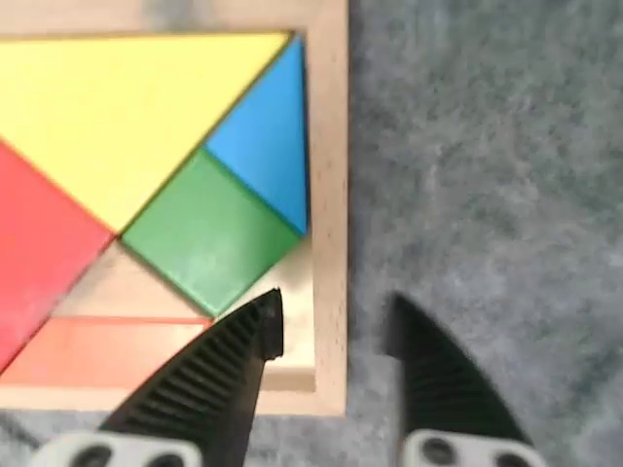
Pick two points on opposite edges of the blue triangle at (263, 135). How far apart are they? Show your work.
Real size ≈ 2.7 cm
Edge pixels: (210, 136), (306, 135)
Size in pixels = √((306 − 210)² + (136 − 135)²) = 96 px
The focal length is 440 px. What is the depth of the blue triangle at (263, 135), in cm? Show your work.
Distance from the camera = focal length × real size ÷ size in pixels = 440 × 2.7 ÷ 96 = 12.4 cm
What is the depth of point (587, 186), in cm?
12.0
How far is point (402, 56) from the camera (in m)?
0.11
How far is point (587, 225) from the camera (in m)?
0.12
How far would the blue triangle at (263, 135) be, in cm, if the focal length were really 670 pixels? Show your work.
Distance from the camera = focal length × real size ÷ size in pixels = 670 × 2.7 ÷ 96 = 18.8 cm
